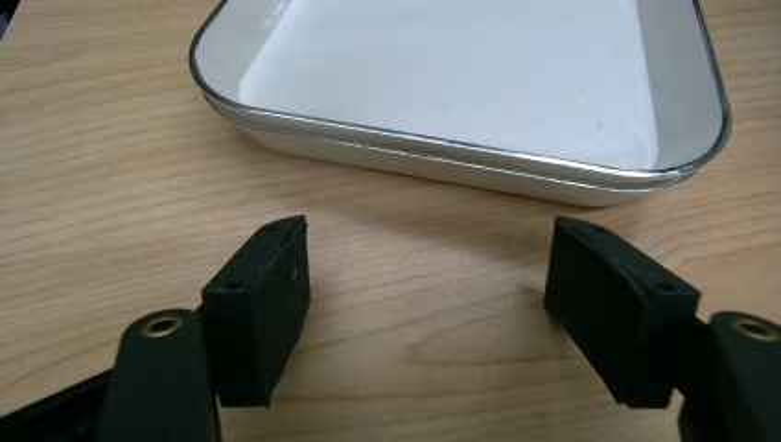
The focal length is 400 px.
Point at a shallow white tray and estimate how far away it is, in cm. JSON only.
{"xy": [477, 83], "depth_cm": 14.8}
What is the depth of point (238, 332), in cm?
6.5
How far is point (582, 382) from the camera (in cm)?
10.3
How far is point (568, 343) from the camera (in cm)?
10.8
